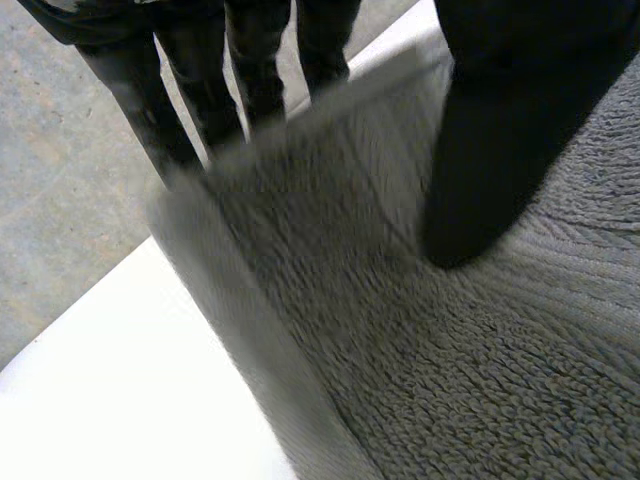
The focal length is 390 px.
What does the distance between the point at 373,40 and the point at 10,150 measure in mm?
486

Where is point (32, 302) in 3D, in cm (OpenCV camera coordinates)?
(-35.7, 7.3, 48.1)

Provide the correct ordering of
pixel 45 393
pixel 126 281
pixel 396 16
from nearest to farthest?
pixel 45 393 → pixel 126 281 → pixel 396 16

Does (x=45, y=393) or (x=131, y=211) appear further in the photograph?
(x=131, y=211)

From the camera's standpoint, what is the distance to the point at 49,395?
12.31 inches

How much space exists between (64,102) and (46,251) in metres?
0.178

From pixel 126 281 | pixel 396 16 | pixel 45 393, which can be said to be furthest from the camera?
pixel 396 16

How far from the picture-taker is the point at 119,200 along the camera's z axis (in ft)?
1.611

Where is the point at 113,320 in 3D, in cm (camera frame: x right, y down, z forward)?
(-18.6, 6.9, 34.9)

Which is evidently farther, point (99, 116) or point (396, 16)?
point (396, 16)

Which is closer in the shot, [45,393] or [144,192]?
[45,393]

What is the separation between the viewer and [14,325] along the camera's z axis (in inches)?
18.91

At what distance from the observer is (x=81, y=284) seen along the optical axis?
498mm

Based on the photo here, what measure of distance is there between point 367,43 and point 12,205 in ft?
1.659

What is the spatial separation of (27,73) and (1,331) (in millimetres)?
306

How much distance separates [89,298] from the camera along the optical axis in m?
0.464

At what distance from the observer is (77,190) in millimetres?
469

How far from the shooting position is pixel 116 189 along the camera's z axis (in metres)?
0.487

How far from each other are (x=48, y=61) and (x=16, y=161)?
0.382ft

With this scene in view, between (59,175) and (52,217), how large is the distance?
0.052 meters

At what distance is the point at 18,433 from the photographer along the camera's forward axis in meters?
0.293

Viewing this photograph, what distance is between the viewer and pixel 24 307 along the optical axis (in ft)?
1.572

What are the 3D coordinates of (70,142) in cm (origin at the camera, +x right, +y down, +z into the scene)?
(-29.2, -11.8, 45.3)
